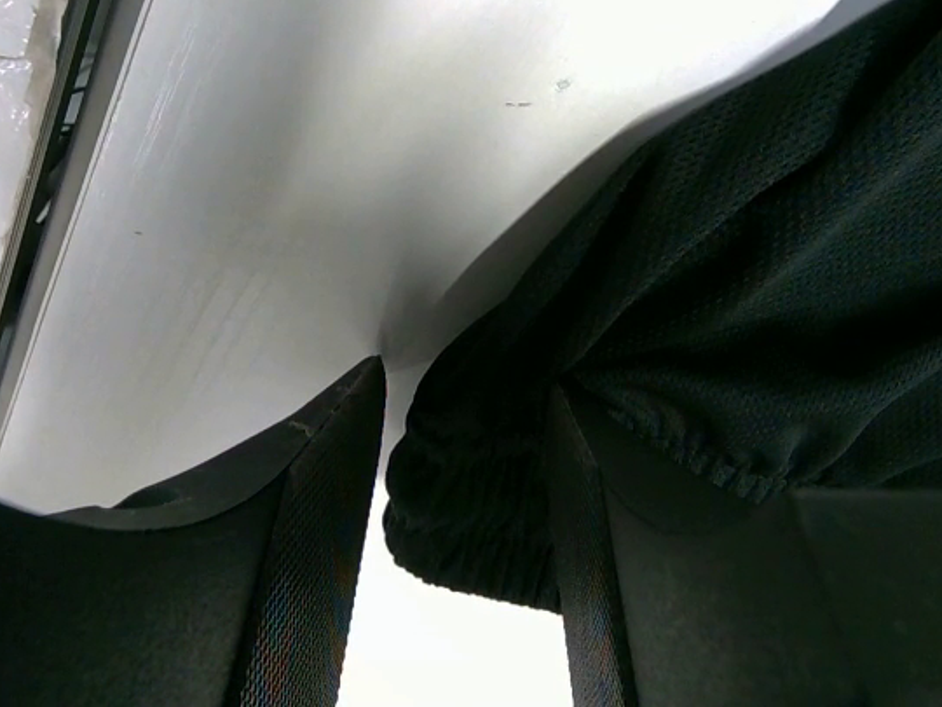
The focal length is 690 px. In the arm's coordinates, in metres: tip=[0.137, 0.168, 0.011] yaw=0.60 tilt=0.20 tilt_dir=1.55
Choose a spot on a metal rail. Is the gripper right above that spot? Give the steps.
Metal rail: at (46, 151)
Going straight down, the gripper lands at: (461, 372)
Offset right in the image: about -0.064 m
Offset up in the image: about 0.058 m
Image right, in the arm's axes = (cos(yaw), sin(yaw)) = (cos(0.60), sin(0.60)) = (0.825, 0.565)
Image up, in the arm's axes = (-sin(yaw), cos(yaw)) = (-0.565, 0.825)
Move = offset right * image right + offset up * image up = -0.064 * (0.825, 0.565) + 0.058 * (-0.565, 0.825) = (-0.086, 0.012) m
Goal = tip + move = (0.137, 0.168) + (-0.086, 0.012) = (0.051, 0.180) m
Length of the move = sqrt((-0.086)^2 + 0.012^2) = 0.087 m
Lined up (within 0.02 m)? 0.087 >= 0.02, so no
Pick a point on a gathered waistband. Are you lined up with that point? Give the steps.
Gathered waistband: at (473, 500)
Going straight down, the gripper lands at: (461, 372)
Offset right in the image: about 0.001 m
Offset up in the image: about -0.025 m
Image right, in the arm's axes = (cos(yaw), sin(yaw)) = (cos(0.60), sin(0.60)) = (0.825, 0.565)
Image up, in the arm's axes = (-sin(yaw), cos(yaw)) = (-0.565, 0.825)
Move = offset right * image right + offset up * image up = 0.001 * (0.825, 0.565) + (-0.025) * (-0.565, 0.825) = (0.015, -0.020) m
Goal = tip + move = (0.137, 0.168) + (0.015, -0.020) = (0.152, 0.148) m
Length of the move = sqrt(0.015^2 + (-0.020)^2) = 0.025 m
Lined up (within 0.02 m)? 0.025 >= 0.02, so no
